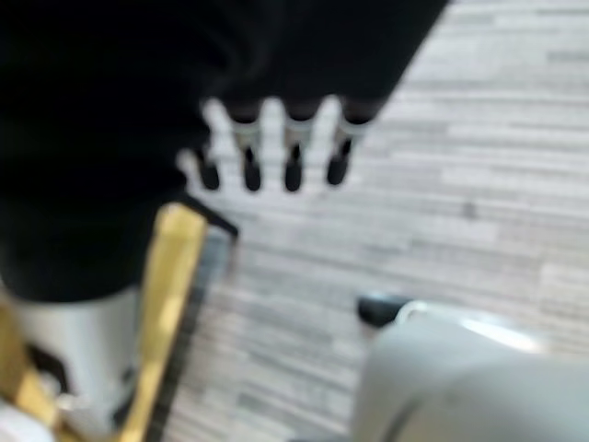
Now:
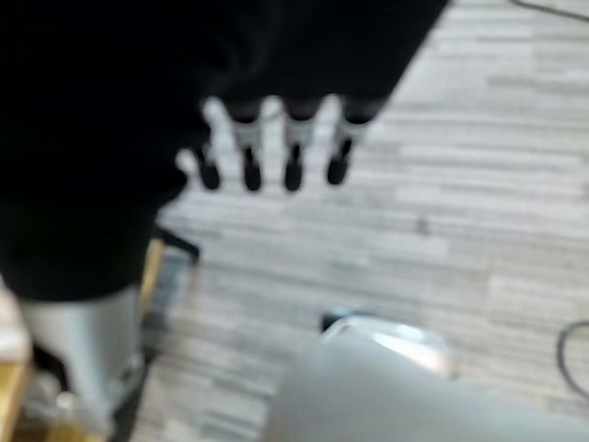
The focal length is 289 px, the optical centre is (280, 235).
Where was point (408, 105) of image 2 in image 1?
[456, 82]
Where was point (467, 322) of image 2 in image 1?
[515, 311]
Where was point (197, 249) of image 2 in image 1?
[237, 229]
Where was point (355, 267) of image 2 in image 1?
[395, 251]
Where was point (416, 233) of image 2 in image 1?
[462, 217]
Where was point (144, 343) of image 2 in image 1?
[187, 315]
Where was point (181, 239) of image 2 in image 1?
[223, 219]
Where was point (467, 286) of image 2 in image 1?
[516, 274]
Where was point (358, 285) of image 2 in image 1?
[397, 269]
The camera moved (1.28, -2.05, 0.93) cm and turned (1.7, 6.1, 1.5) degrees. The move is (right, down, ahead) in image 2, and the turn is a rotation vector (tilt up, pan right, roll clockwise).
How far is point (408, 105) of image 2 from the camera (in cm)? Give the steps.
Same point in image 1: (456, 82)
Lens distortion: small
Corrected for the turn = (456, 82) rotated by (-1.7, -6.1, -1.5) degrees = (410, 97)
Parallax in y = 97 - 105 = -8 px, too small to triangulate
Depth ≈ 64.3 cm
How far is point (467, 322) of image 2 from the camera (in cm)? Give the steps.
Same point in image 1: (515, 311)
Lens distortion: small
Corrected for the turn = (515, 311) rotated by (-1.7, -6.1, -1.5) degrees = (471, 309)
Parallax in y = 309 - 322 = -13 px
Pixels from centre = 309 - 235 = 74 px
Depth = (focal length * move down - pixels from centre * move ahead) / parallax = (289 * (-2.05) - 74 * 0.93) / (-13) = (-592.45 - 68.82) / (-13) = -661.27 / (-13) = 50.9 cm
